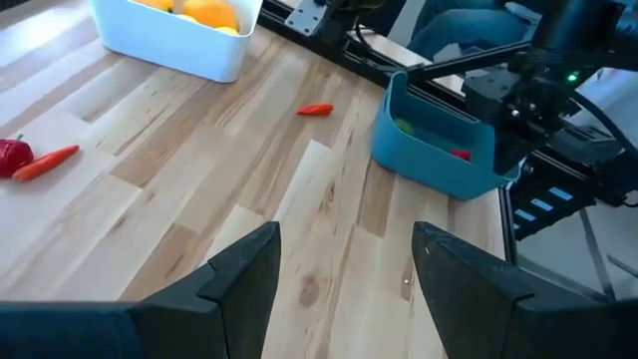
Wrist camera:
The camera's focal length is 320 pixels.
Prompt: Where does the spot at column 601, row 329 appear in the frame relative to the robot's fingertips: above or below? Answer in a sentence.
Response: In the frame, the spot at column 601, row 329 is below the robot's fingertips.

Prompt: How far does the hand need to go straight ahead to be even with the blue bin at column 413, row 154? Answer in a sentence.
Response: Along the tool axis, the blue bin sits beyond the tool tip by 31.5 centimetres.

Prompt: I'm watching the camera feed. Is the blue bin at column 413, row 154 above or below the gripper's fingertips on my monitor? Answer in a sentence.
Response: In the image, the blue bin at column 413, row 154 is above the gripper's fingertips.

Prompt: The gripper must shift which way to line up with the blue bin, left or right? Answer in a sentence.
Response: Aligning the TCP with the blue bin requires a shift to the right.

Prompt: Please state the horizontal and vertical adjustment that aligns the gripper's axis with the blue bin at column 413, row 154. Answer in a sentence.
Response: To center the blue bin at column 413, row 154 on the tool axis, the gripper moves 10.9 centimetres right and 5.4 centimetres down.

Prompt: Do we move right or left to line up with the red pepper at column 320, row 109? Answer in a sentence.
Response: The red pepper at column 320, row 109 lies to the gripper's left.

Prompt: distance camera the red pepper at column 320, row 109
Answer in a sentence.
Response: The camera is separated from the red pepper at column 320, row 109 by 47.9 centimetres.

